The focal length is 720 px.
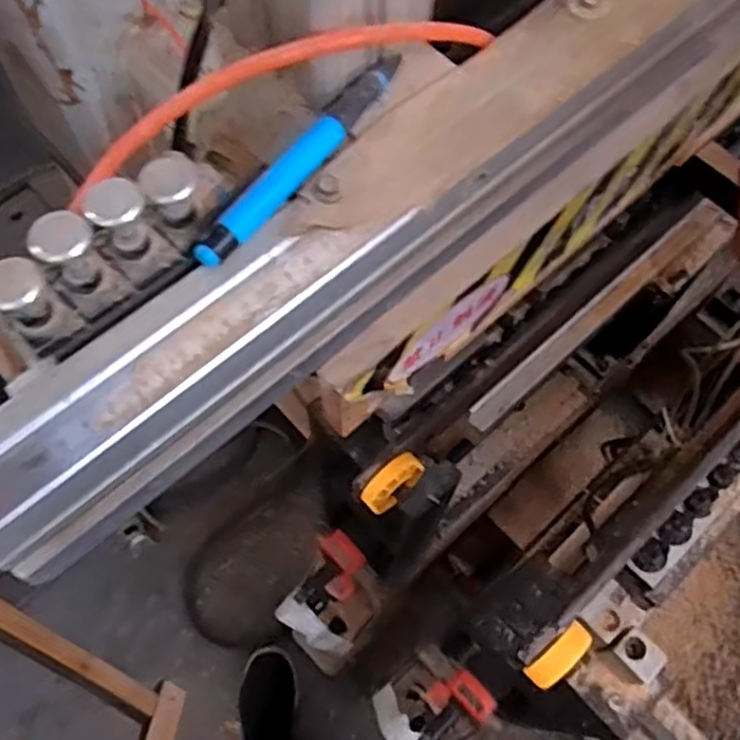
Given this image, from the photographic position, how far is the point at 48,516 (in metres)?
0.260

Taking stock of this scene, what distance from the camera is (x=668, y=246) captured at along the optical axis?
0.764 meters

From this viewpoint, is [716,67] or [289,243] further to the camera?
[716,67]

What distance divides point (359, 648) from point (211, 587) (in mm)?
329

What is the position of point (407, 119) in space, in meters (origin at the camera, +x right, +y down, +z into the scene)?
(0.016, -0.104, 0.300)

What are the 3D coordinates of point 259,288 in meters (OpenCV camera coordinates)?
(-0.042, -0.031, 0.275)

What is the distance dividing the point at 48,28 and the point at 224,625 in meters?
1.122

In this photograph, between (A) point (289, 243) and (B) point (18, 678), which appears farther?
(B) point (18, 678)

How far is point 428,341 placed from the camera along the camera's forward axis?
0.448 meters

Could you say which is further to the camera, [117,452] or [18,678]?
[18,678]

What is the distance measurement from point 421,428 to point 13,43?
0.699 meters

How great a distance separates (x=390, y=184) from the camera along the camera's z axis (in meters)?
0.288

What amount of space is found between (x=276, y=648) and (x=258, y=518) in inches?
10.45

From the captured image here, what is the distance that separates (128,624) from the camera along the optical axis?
1426 millimetres

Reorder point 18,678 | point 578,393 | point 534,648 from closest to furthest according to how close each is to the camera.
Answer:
point 534,648, point 578,393, point 18,678

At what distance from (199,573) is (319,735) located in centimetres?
39.0

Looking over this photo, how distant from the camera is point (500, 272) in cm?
44.6

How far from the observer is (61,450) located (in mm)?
248

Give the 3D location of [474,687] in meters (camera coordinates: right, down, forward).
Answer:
(0.118, 0.360, 0.819)

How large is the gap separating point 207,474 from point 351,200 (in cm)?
118.8

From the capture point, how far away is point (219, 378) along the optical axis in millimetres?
280

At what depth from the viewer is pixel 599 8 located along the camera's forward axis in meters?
0.331

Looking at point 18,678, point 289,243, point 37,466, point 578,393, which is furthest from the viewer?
point 18,678
